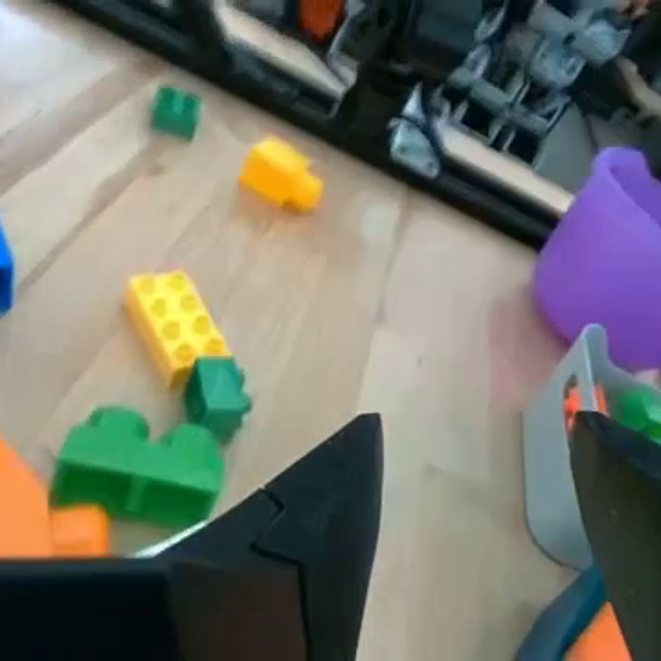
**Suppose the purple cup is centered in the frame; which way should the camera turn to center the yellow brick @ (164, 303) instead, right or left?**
Left

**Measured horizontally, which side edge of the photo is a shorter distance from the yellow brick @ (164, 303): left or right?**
Left

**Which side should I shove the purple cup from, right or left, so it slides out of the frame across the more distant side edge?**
Right

